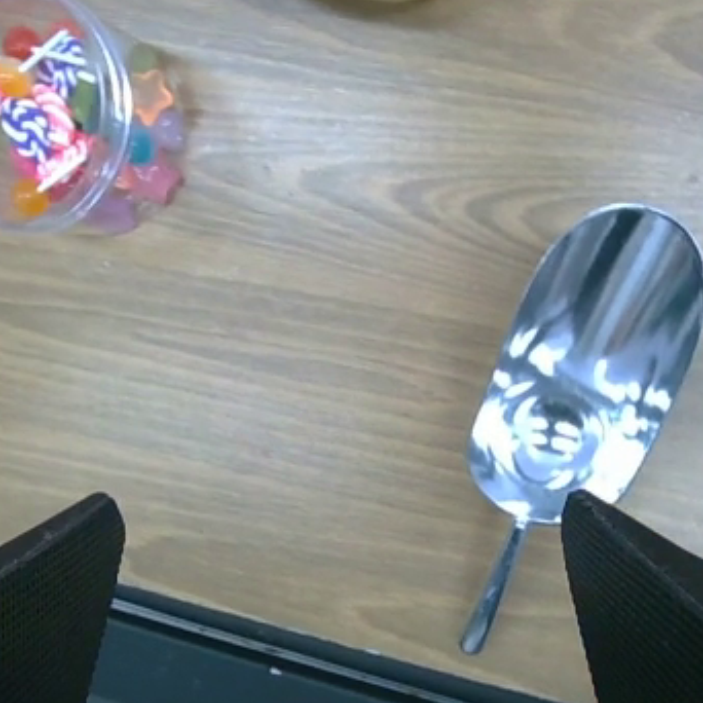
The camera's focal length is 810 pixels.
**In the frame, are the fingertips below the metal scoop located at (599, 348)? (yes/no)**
yes

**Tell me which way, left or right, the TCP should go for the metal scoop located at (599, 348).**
right

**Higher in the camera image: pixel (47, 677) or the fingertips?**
the fingertips

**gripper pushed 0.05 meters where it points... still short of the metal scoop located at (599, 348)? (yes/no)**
yes

